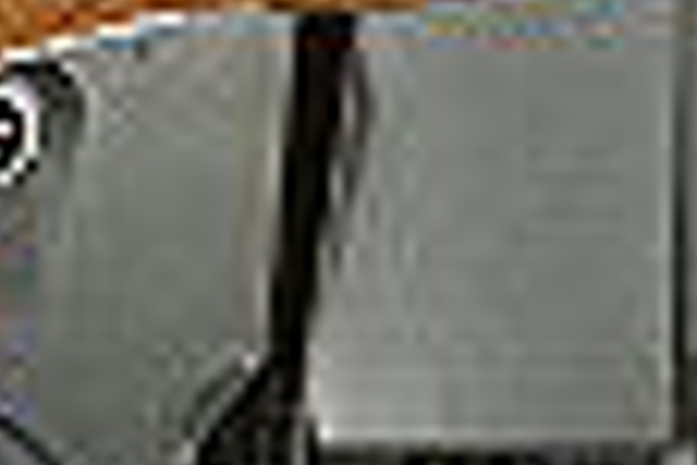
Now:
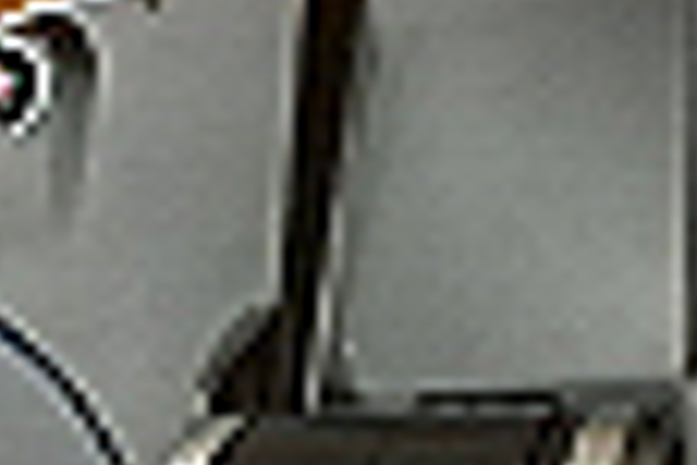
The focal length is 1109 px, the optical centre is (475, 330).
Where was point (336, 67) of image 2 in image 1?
[324, 118]
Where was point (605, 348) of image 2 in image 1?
[591, 409]
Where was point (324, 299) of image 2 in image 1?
[311, 353]
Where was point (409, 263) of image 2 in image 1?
[397, 317]
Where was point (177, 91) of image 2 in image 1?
[165, 142]
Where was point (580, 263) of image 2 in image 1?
[567, 322]
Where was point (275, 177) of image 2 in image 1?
[262, 232]
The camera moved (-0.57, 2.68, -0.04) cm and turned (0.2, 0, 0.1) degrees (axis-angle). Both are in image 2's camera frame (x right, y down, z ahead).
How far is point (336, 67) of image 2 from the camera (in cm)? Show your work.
Match in image 1: (324, 118)
Lens distortion: small
With the camera's turn undone = (324, 118) rotated by (-0.2, 0, -0.1) degrees = (324, 122)
Shift in y = 122 - 67 = 55 px
Pixels from centre = 122 - 330 = -208 px
Depth = (focal length · move down - pixels from centre · move ahead) / shift = (1109 · 2.68 - (-208) · (-0.04)) / 55 = (2972.12 - 8.32) / 55 = 2963.8 / 55 = 53.9 cm
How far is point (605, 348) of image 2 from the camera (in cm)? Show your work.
Match in image 1: (591, 409)
Lens distortion: small
With the camera's turn undone = (591, 409) rotated by (-0.2, 0, -0.1) degrees = (591, 413)
Shift in y = 413 - 348 = 65 px
Pixels from centre = 413 - 330 = 83 px
Depth = (focal length · move down - pixels from centre · move ahead) / shift = (1109 · 2.68 - 83 · (-0.04)) / 65 = (2972.12 - (-3.32)) / 65 = 2975.44 / 65 = 45.8 cm
